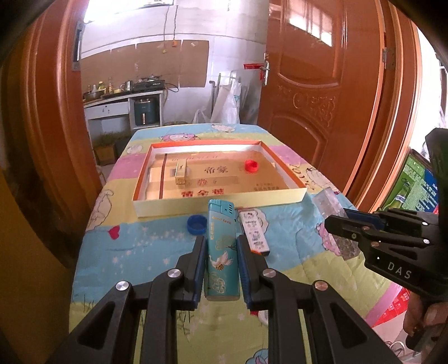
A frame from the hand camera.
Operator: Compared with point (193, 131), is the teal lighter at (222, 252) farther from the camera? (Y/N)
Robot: N
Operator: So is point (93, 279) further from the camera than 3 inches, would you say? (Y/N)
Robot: Y
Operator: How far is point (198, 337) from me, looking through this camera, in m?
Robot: ~0.127 metres
